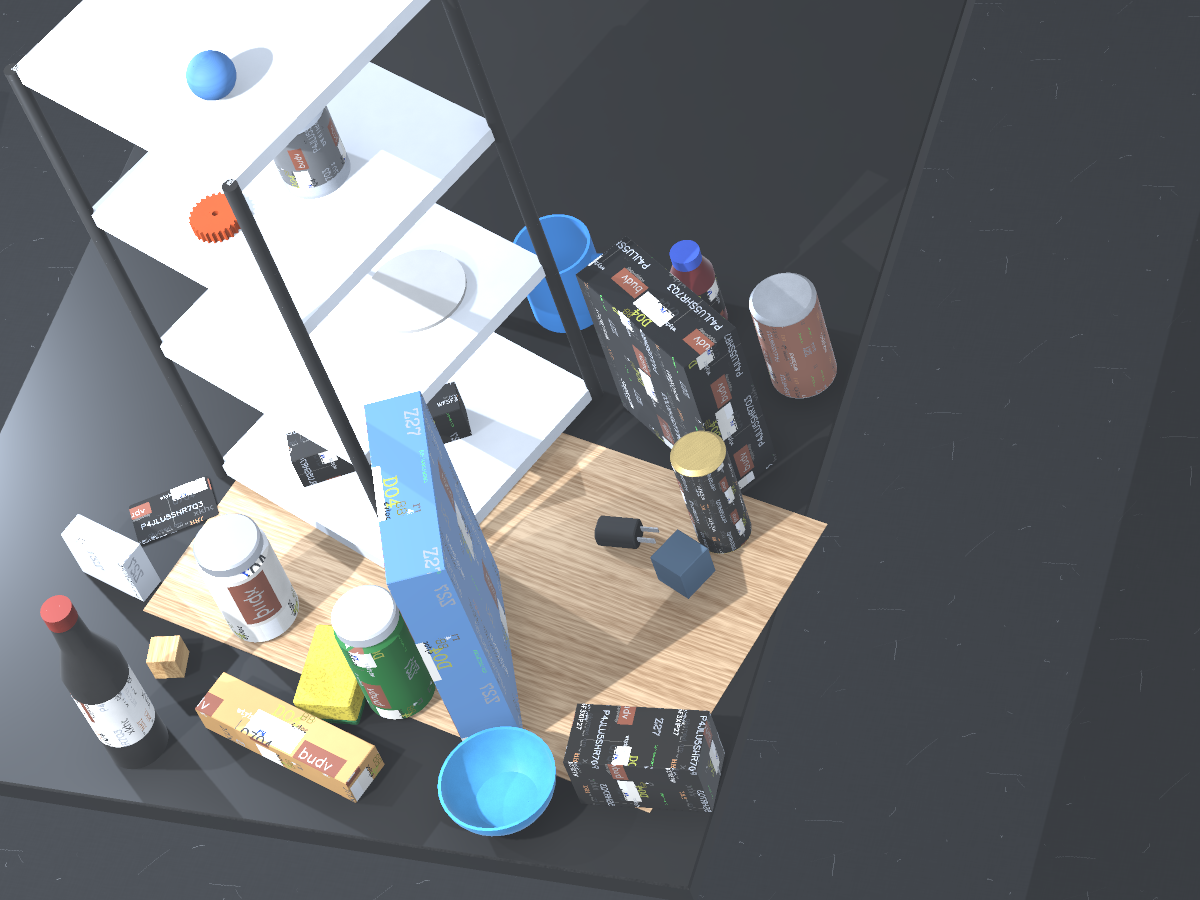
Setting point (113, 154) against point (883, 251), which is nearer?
point (883, 251)

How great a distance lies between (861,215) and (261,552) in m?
0.713

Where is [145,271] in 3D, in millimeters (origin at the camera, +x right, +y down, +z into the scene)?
(-484, -190, 3747)

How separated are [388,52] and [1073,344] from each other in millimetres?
1113

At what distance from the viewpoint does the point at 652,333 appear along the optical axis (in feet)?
10.696

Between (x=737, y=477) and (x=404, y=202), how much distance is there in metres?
0.454

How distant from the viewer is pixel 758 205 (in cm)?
360.7

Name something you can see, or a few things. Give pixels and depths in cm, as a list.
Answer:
- ball [211, 75]: 297.3 cm
- card [173, 510]: 353.8 cm

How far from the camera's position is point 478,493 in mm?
3444

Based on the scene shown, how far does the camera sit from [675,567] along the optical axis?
10.849ft

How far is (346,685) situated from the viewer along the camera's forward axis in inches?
130.63

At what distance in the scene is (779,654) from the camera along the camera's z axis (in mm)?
4342

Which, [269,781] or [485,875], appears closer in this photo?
[269,781]

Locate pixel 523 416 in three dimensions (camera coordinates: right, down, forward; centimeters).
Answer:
(-7.6, -3.3, 348.9)

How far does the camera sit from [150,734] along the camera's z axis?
3.336m

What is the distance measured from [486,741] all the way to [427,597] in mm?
225

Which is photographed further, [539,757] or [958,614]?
[958,614]

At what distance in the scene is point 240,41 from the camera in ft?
9.981
